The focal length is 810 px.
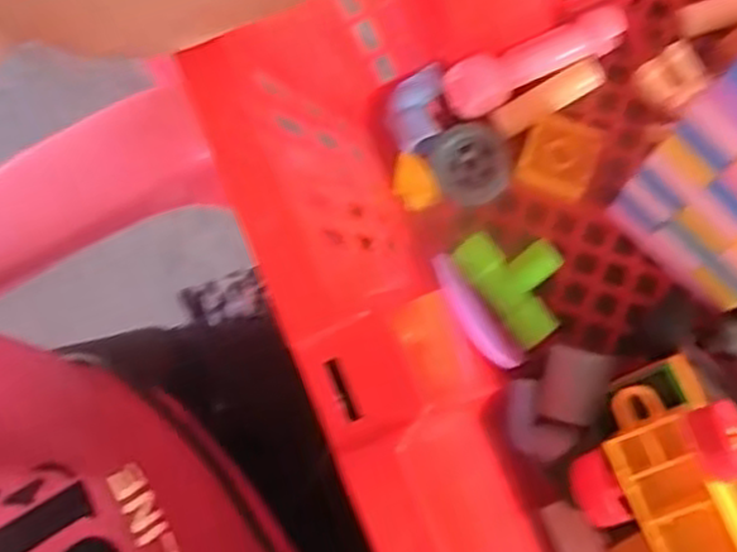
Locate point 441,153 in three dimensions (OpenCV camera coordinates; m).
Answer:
(0.036, -0.059, 0.384)

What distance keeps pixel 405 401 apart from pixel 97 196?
21.2cm

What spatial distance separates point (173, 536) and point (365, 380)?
84 millimetres

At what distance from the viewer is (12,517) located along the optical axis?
24.3 cm

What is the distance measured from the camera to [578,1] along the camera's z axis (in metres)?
0.383

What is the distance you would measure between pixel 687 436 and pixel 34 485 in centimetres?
21.8

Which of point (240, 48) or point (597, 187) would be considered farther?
point (597, 187)

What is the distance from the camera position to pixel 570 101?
0.381m

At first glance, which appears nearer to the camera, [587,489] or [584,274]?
[587,489]

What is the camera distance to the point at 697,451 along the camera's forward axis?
0.992 ft

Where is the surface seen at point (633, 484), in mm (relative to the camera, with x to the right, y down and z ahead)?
(103, 79, 315)

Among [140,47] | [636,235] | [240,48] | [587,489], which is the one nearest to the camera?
[140,47]

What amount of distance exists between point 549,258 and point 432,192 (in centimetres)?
6.3

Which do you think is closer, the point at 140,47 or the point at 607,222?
the point at 140,47

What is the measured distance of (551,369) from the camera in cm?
36.0

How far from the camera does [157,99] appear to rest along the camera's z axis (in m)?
0.384

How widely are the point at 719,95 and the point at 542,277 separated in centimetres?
13.5

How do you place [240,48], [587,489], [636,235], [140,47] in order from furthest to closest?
[636,235], [587,489], [240,48], [140,47]

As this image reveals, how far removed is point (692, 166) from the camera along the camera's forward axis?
0.974 ft

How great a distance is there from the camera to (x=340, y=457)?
242 mm

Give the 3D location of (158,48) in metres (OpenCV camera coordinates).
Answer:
(-0.061, -0.068, 0.243)

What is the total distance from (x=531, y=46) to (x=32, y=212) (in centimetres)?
24.2

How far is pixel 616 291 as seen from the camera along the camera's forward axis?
376 mm
